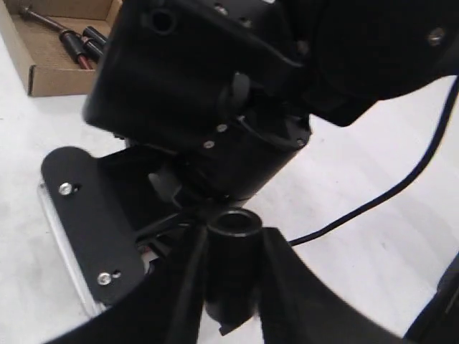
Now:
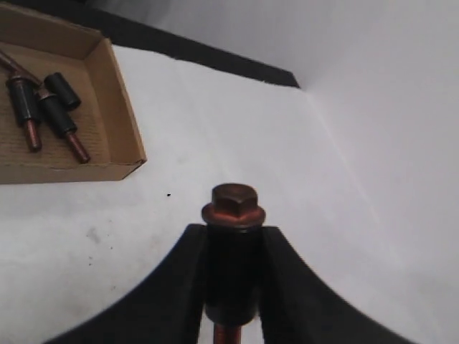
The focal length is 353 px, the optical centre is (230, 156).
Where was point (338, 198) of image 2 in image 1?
hidden
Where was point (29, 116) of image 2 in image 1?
[79, 52]
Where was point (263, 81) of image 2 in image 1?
hidden
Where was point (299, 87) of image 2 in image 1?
hidden
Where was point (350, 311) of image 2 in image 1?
on the gripper
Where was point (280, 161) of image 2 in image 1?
hidden
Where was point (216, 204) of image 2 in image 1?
moved
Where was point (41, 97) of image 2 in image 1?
[84, 41]
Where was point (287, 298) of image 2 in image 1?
on the gripper
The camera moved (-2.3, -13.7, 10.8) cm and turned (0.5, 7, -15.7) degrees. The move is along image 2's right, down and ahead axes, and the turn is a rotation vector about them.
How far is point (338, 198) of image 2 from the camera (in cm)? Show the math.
Match in image 1: hidden, so can't triangulate
Depth ≈ 63.9 cm
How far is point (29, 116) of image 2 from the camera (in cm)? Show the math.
Match in image 1: (79, 52)
Lens distortion: small
Without the rotation = (79, 52) rotated by (-0.5, -7, 15.7) degrees = (62, 4)
Shift in y = 4 − 116 = -112 px
Pixels from centre = 4 − 156 = -152 px
Depth = (focal length × move down − pixels from centre × move ahead) ÷ shift = (353 × (-13.7) − (-152) × 10.8) ÷ (-112) = (-4836.1 − (-1641.6)) ÷ (-112) = -3194.5 ÷ (-112) = 28.5 cm
